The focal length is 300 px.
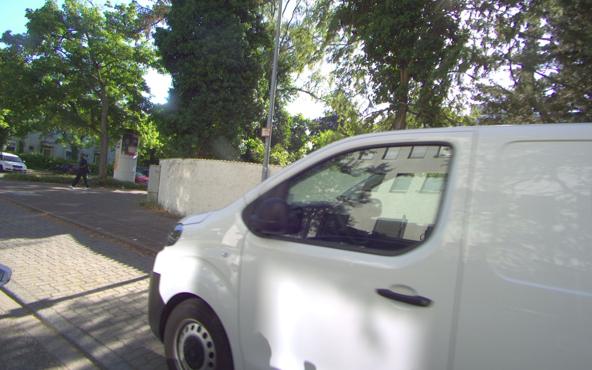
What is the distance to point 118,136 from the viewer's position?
58.0 feet

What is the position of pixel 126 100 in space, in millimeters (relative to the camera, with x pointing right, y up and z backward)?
(-12068, 6301, -21442)

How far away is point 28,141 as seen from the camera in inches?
1636

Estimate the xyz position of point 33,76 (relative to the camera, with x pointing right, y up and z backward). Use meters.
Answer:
(-12.63, 5.36, -14.55)

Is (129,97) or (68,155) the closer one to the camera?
(129,97)

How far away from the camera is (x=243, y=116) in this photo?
1256cm

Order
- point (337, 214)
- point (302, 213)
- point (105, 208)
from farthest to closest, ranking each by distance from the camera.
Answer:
1. point (105, 208)
2. point (337, 214)
3. point (302, 213)

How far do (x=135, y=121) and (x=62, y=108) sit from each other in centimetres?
354

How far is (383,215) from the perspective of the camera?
5.34 feet

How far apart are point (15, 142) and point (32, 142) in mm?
1783

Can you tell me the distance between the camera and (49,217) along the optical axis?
7.46 meters

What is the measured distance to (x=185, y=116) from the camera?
35.8ft

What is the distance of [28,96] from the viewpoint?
51.7 feet

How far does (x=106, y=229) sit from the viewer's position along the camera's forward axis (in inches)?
261

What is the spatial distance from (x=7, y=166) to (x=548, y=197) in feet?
115

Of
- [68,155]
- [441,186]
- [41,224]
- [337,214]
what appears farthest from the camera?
[68,155]

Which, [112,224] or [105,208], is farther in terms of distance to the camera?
[105,208]

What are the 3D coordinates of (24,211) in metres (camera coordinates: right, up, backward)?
(-7.20, -0.46, -8.04)

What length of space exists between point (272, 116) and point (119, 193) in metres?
11.4

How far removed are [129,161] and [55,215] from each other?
15.4 meters

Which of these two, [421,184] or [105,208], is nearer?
[421,184]

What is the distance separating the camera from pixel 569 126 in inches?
46.3

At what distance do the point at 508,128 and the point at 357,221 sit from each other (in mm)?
818
